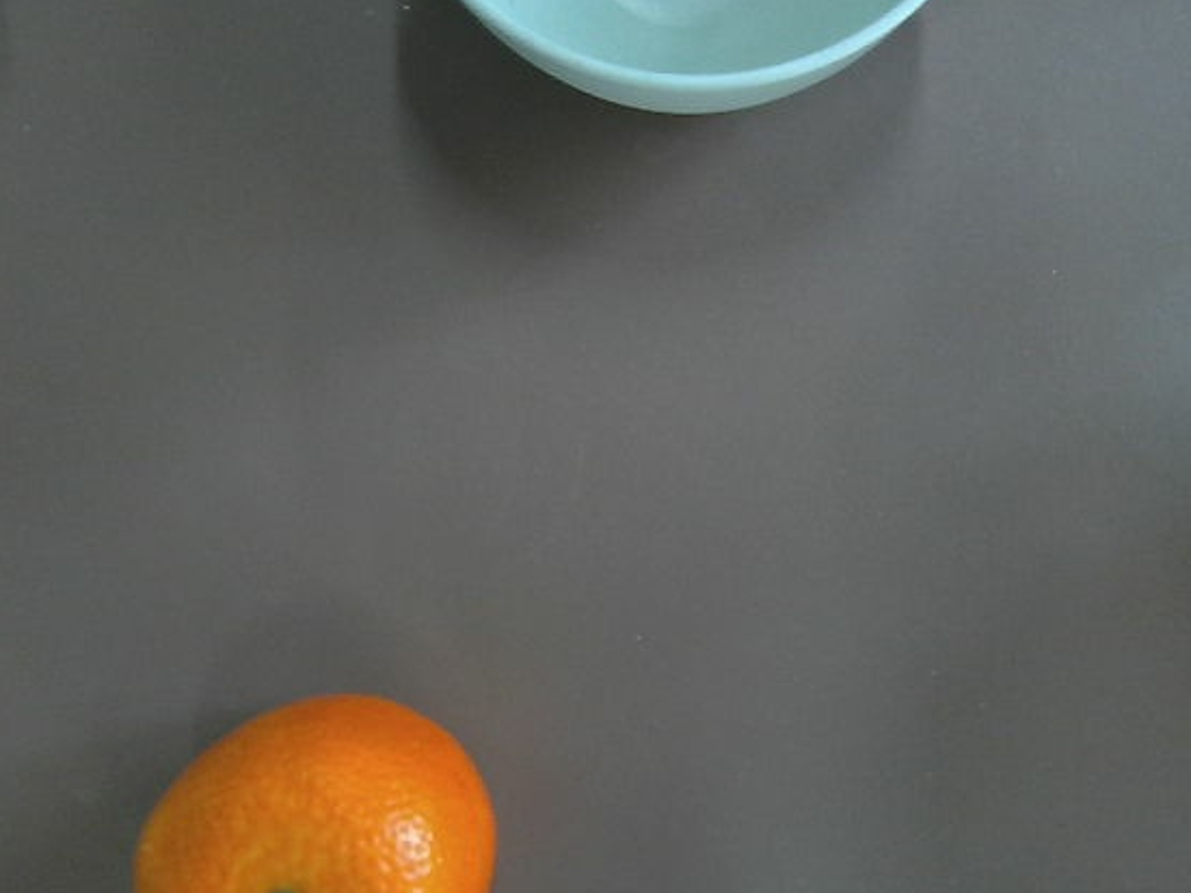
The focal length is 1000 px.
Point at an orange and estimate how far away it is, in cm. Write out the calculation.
Location: (316, 816)
Edges: (152, 811), (493, 811)
Size in pixels = 493 − 152 = 341 px
Physical size ≈ 7.0 cm
Depth = focal length × physical size / size in pixels = 1000 × 7.0 / 341 = 20.5 cm
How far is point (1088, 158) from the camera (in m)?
0.263
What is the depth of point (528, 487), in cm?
25.3
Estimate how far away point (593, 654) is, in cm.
24.9
